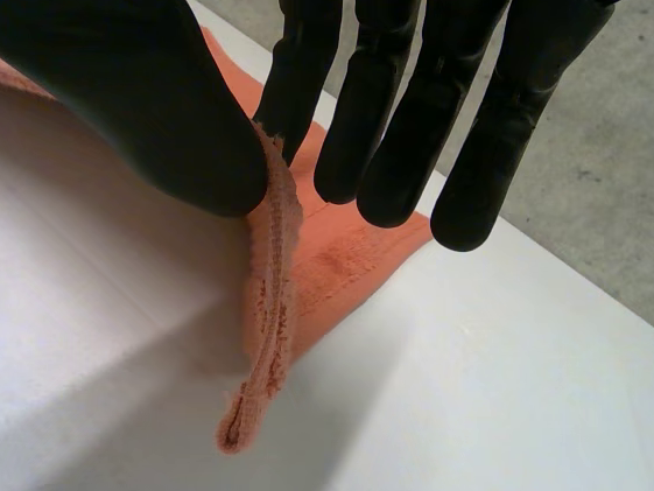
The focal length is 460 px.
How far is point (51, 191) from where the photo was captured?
8.98 inches

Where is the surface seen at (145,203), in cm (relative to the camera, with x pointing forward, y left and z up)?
(25.6, 10.2, 2.4)

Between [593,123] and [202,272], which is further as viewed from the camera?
[593,123]

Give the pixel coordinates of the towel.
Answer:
(272,265)

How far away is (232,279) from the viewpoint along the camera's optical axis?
0.820 feet

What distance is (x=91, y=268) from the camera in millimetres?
206

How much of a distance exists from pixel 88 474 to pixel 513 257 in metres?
0.465

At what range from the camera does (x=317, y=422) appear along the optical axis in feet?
0.684

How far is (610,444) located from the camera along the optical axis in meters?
0.316

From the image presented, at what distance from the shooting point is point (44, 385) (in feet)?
0.533

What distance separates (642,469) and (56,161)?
41.8 centimetres

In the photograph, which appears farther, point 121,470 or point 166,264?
point 166,264

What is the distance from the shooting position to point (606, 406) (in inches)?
13.92

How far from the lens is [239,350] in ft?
0.710

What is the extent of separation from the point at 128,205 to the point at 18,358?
0.104 m

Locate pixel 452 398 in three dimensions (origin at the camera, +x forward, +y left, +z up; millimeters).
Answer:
(269, -73, -89)

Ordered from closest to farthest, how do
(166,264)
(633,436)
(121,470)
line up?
1. (121,470)
2. (166,264)
3. (633,436)

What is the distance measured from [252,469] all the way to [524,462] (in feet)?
0.544
